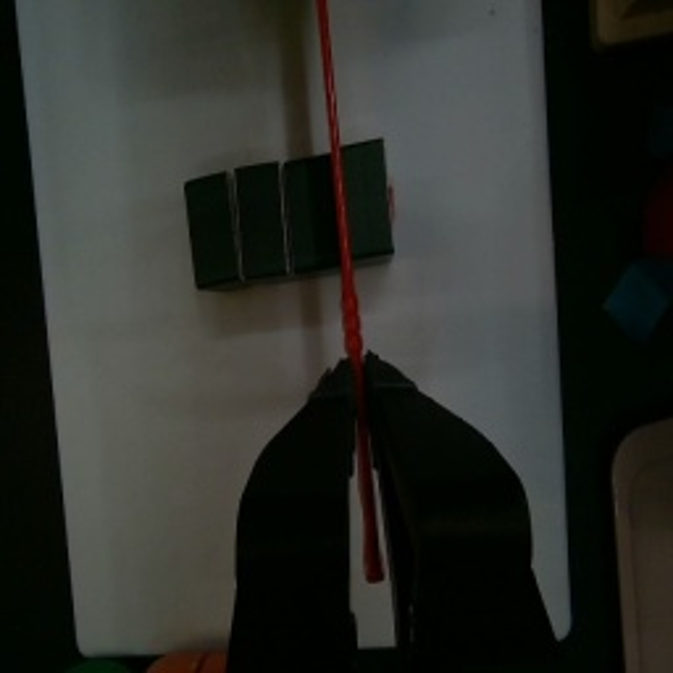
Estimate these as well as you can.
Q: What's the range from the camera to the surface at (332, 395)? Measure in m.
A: 0.111 m.
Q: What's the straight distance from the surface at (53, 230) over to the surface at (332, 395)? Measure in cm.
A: 19.9 cm.
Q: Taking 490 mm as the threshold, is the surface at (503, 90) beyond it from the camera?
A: Nope.
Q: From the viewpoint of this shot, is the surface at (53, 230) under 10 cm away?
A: Nope.
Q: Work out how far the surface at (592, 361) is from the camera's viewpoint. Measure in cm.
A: 20.4 cm.
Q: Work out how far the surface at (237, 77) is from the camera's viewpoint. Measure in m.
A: 0.213 m.
